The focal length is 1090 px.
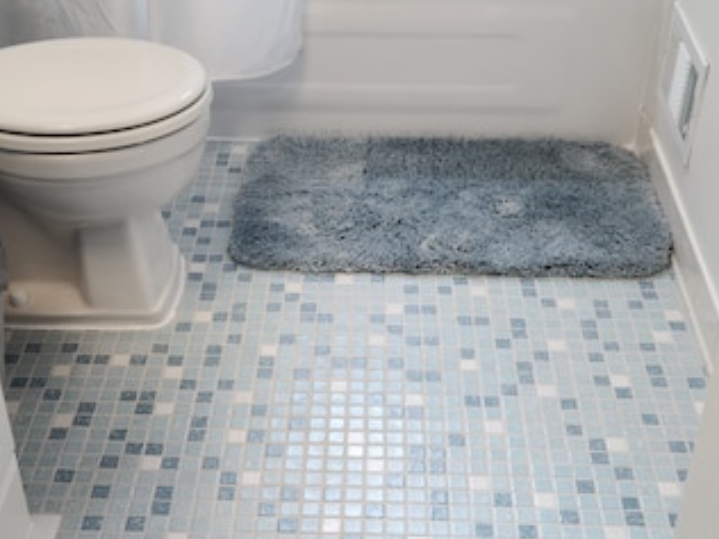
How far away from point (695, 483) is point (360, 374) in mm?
782

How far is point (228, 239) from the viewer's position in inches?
88.8

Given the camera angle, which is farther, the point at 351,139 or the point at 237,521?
the point at 351,139

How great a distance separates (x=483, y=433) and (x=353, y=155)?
0.92 metres

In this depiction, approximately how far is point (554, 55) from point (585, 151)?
23cm

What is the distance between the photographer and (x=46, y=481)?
1.70m

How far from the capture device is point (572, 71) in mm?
2484

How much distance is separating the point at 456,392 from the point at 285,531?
16.5 inches

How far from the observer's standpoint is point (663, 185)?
2.32 meters

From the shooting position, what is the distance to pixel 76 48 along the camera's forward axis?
6.34 feet

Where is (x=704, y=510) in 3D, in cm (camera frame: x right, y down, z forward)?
(38, 27, 120)

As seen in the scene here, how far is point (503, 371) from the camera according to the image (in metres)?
1.92

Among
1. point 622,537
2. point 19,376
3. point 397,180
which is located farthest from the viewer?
point 397,180

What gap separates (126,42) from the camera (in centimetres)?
196

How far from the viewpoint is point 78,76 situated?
1.85 m

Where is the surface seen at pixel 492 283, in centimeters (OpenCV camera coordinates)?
(26, 3, 213)

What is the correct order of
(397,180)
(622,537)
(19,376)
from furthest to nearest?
(397,180), (19,376), (622,537)

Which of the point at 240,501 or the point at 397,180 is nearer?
the point at 240,501

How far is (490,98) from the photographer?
2.54 meters

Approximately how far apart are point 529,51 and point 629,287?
2.12 feet

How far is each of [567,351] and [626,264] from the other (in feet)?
0.94

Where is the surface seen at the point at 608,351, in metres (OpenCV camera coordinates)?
(0.45, 0.15, 1.96)

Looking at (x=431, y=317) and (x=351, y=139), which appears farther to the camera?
(x=351, y=139)
